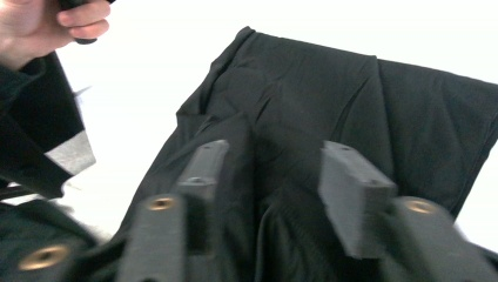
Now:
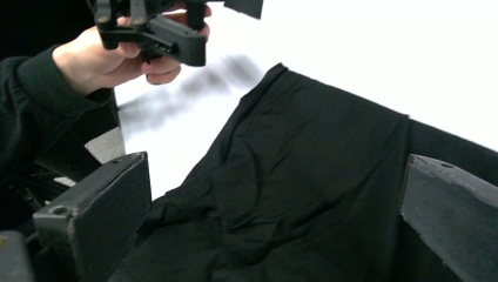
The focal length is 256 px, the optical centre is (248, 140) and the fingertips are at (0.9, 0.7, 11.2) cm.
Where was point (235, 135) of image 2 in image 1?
[214, 91]
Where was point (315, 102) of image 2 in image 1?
[287, 56]
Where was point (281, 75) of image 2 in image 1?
[250, 36]
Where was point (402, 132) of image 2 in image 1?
[371, 68]
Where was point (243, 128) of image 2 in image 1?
[222, 82]
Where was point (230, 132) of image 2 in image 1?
[209, 87]
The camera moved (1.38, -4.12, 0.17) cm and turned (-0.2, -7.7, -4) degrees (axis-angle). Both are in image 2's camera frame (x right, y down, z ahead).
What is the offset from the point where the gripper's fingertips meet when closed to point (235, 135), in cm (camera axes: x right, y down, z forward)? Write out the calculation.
Match in image 1: (214, 91)
Lens distortion: small
Corrected for the turn = (214, 91) rotated by (0.2, 7.7, 4) degrees = (252, 89)
Parallax in y = 89 - 135 = -46 px
Pixels from centre = 89 - 140 = -51 px
Depth = (focal length * move down - pixels from centre * move ahead) / parallax = (256 * (-4.12) - (-51) * 0.17) / (-46) = (-1054.72 - (-8.67)) / (-46) = -1046.05 / (-46) = 22.7 cm
Right of the camera = (x - centre x) * depth / focal length = (235 - 248) * 22.7 / 256 = -1.2 cm
Down from the camera = (y - centre y) * depth / focal length = (135 - 140) * 22.7 / 256 = -0.4 cm
From the fingertips = (right, down, depth) - fingertips = (-1.2, -0.4, 22.7) - (0.9, 0.7, 11.2) = (-2.1, -1.1, 11.5) cm
Between the fingers? no
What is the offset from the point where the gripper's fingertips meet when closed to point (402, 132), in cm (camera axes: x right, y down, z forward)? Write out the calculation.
Match in image 1: (371, 68)
Lens distortion: small
Corrected for the turn = (371, 68) rotated by (0.2, 7.7, 4) degrees = (422, 72)
Parallax in y = 72 - 132 = -60 px
Pixels from centre = 72 - 140 = -68 px
Depth = (focal length * move down - pixels from centre * move ahead) / parallax = (256 * (-4.12) - (-68) * 0.17) / (-60) = (-1054.72 - (-11.56)) / (-60) = -1043.16 / (-60) = 17.4 cm
Right of the camera = (x - centre x) * depth / focal length = (402 - 248) * 17.4 / 256 = 10.5 cm
Down from the camera = (y - centre y) * depth / focal length = (132 - 140) * 17.4 / 256 = -0.5 cm
From the fingertips = (right, down, depth) - fingertips = (10.5, -0.5, 17.4) - (0.9, 0.7, 11.2) = (9.6, -1.2, 6.2) cm
Between the fingers? no
